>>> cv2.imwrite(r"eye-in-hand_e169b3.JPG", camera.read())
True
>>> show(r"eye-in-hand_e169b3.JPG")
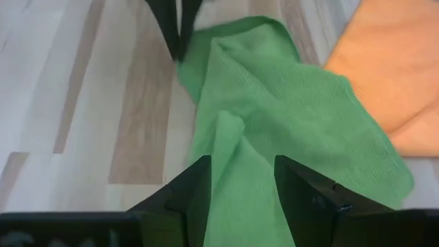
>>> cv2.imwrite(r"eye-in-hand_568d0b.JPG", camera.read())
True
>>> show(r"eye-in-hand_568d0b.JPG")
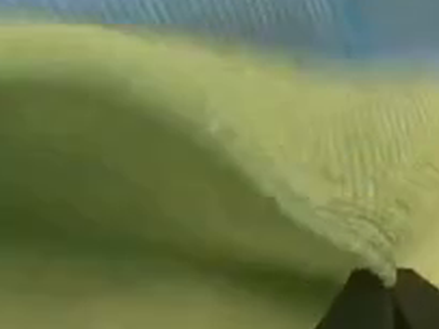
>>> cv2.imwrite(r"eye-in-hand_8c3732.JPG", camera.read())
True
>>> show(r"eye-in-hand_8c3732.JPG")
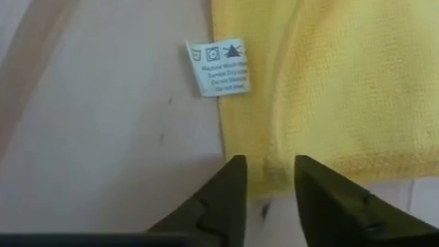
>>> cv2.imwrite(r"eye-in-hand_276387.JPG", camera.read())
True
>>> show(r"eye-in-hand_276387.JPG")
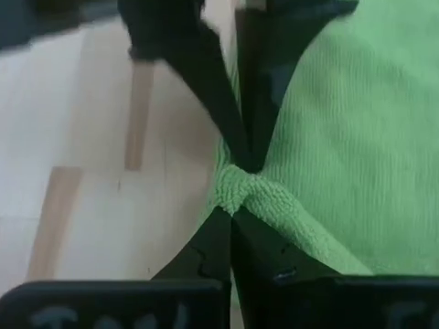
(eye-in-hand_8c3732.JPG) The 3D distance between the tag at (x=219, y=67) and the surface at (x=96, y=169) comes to 6 cm.
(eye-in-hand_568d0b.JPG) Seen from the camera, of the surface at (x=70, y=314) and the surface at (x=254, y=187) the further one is the surface at (x=70, y=314).
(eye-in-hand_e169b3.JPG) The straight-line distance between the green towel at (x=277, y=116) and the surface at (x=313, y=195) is 15 cm.
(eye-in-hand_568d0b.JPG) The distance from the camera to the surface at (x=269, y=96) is 12 cm.
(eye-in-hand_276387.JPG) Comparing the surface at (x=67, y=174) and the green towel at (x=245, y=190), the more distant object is the surface at (x=67, y=174).
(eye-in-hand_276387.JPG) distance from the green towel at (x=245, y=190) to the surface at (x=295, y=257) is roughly 5 cm
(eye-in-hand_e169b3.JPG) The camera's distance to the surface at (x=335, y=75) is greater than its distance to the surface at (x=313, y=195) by 16 cm.
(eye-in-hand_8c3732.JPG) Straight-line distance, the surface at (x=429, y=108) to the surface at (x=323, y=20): 5 cm.
